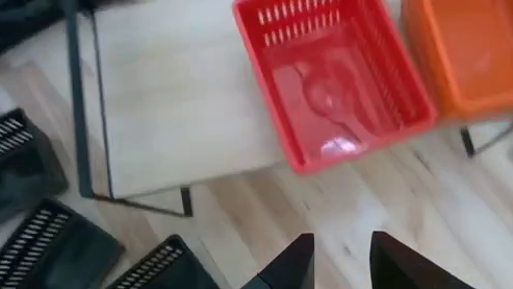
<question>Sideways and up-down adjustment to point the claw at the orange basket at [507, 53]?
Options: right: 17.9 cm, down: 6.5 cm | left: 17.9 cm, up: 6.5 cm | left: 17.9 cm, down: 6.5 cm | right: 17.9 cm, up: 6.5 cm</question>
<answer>right: 17.9 cm, up: 6.5 cm</answer>
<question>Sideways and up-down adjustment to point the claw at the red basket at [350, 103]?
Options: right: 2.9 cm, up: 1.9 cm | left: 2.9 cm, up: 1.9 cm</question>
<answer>right: 2.9 cm, up: 1.9 cm</answer>
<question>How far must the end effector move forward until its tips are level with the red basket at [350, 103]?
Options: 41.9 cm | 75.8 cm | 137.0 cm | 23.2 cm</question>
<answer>23.2 cm</answer>
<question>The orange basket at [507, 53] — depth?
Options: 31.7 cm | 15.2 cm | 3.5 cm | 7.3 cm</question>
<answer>31.7 cm</answer>
